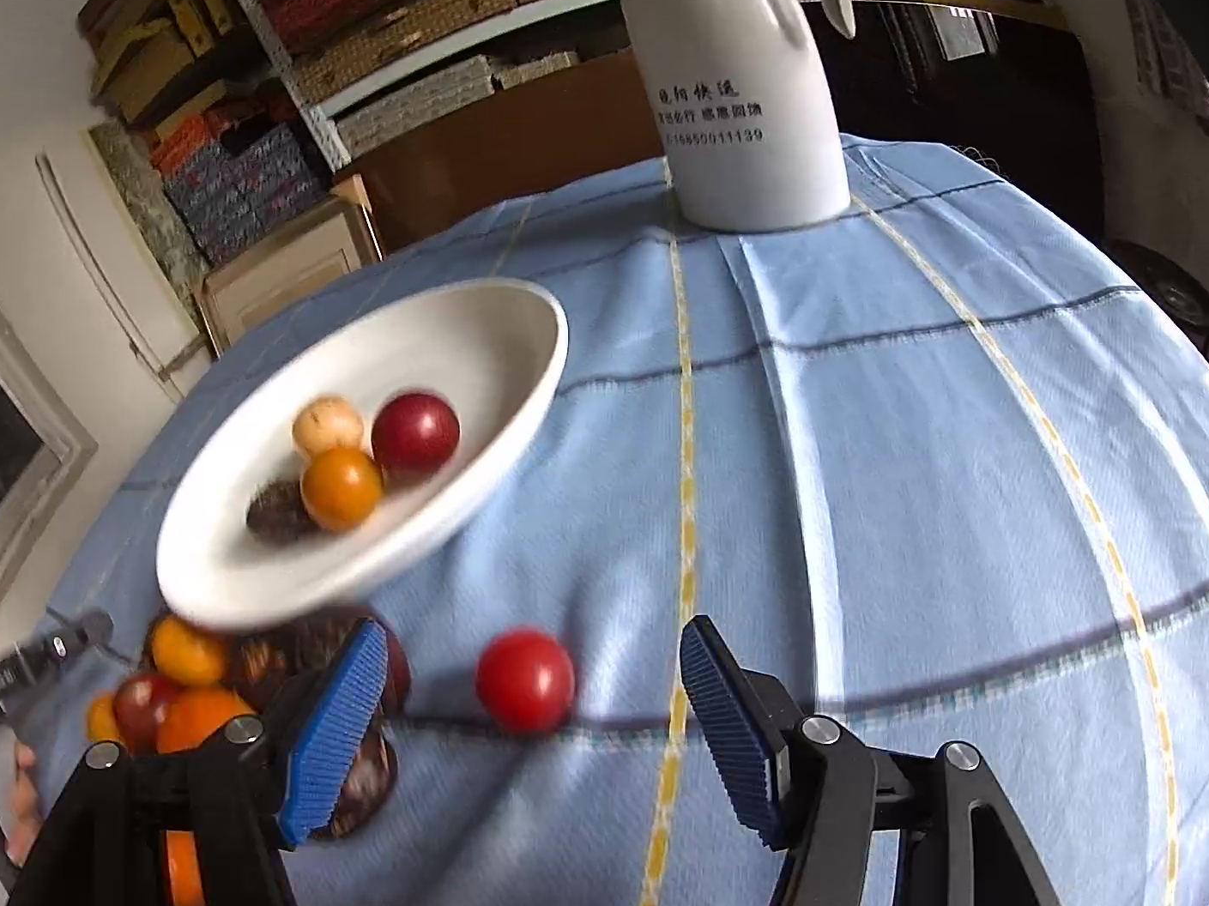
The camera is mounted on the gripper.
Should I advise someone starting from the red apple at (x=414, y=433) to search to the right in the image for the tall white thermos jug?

yes

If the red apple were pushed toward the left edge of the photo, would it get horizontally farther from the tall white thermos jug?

yes

